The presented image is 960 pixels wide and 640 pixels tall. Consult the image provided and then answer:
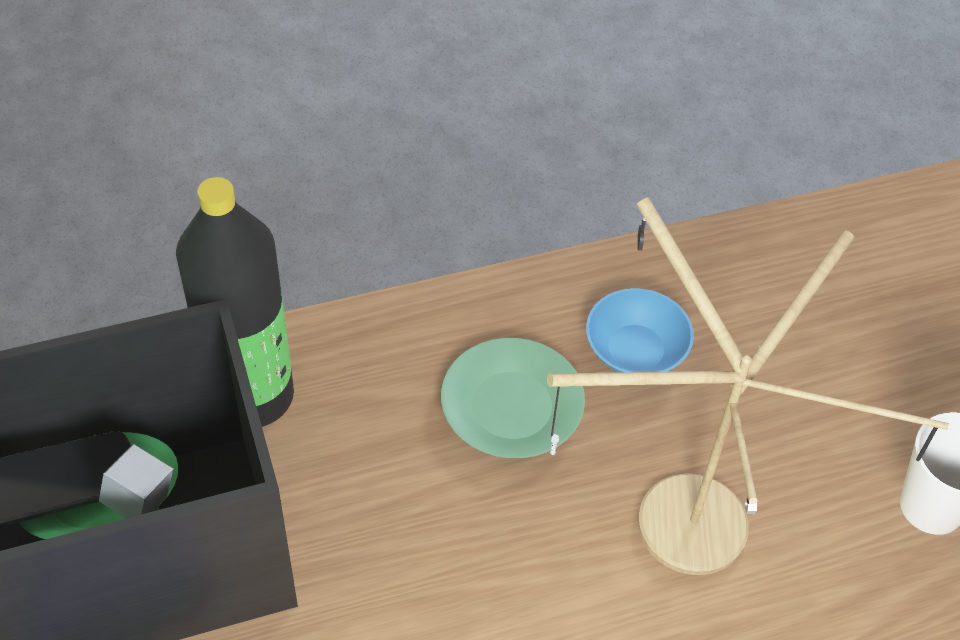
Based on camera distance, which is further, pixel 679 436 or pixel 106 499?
pixel 679 436

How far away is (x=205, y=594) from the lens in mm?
1230

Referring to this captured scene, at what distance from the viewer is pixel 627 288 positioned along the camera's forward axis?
5.059ft

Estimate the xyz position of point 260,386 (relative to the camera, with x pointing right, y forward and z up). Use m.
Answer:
(-0.213, 1.365, -0.065)

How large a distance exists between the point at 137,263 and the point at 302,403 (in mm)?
1014

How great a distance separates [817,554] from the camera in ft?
4.449

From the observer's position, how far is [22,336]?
225.9 cm

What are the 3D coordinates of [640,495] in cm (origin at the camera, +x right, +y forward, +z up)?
(15.9, 138.8, -17.3)

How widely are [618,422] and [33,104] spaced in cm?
156.1

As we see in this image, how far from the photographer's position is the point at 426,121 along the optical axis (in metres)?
2.575

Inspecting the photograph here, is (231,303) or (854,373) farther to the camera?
(854,373)

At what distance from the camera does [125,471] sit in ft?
3.814

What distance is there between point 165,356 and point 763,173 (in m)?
1.521

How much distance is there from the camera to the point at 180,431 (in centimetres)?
136.2

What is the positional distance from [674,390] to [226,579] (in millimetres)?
511

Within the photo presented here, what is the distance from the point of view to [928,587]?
1339mm

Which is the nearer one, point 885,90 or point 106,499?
point 106,499

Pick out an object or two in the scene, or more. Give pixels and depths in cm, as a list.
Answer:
- plate (510, 398): 144.6 cm
- cube (135, 483): 115.7 cm
